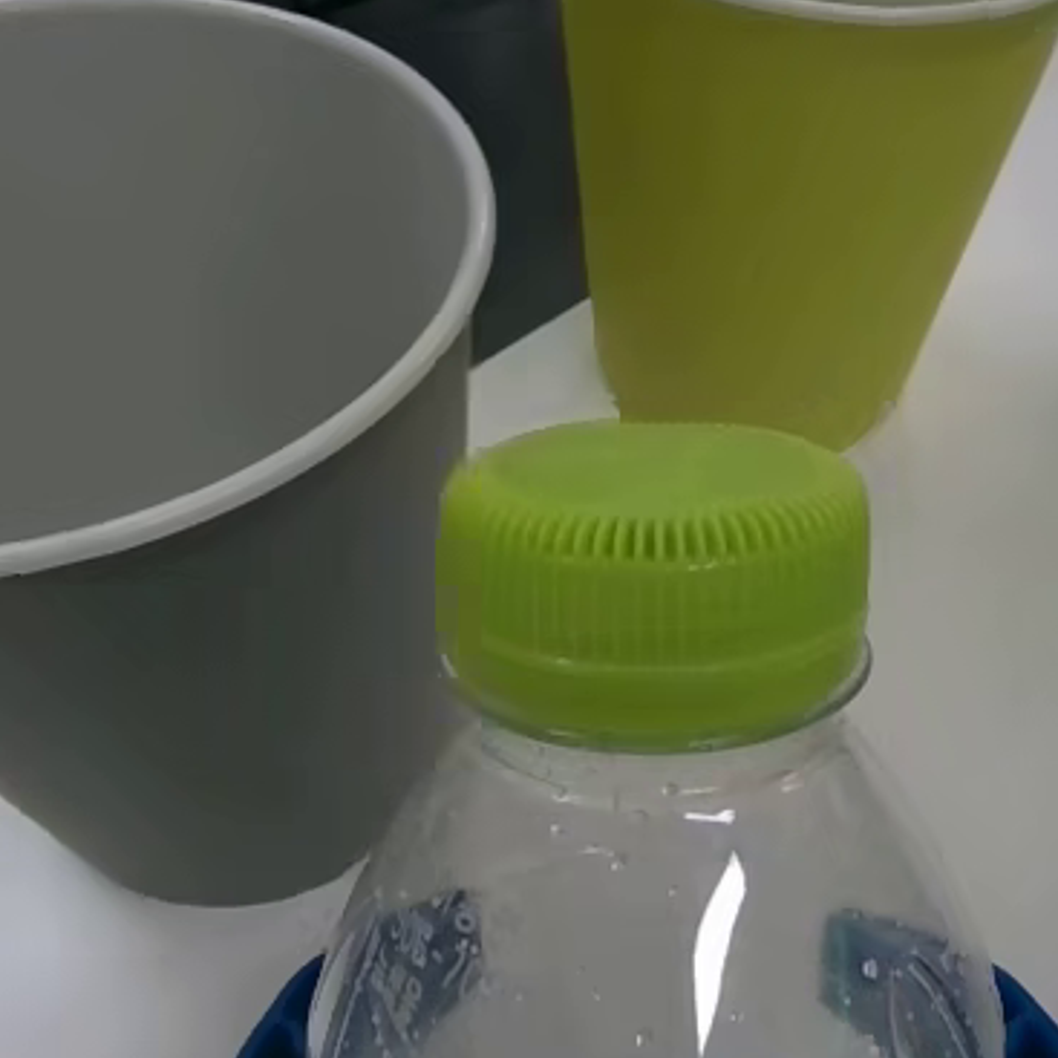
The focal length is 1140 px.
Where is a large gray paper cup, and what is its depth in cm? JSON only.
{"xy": [220, 332], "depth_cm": 39.4}
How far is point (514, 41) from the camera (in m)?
2.036
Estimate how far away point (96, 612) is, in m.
0.224
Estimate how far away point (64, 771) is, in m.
0.284
